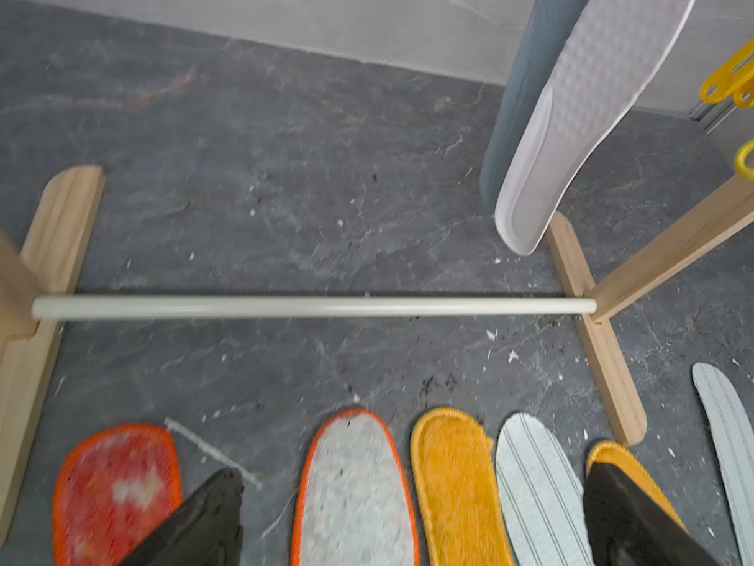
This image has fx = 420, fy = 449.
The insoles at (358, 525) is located 7.3 inches from the end effector's fingertips.
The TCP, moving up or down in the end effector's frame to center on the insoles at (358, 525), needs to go 6.2 inches down.
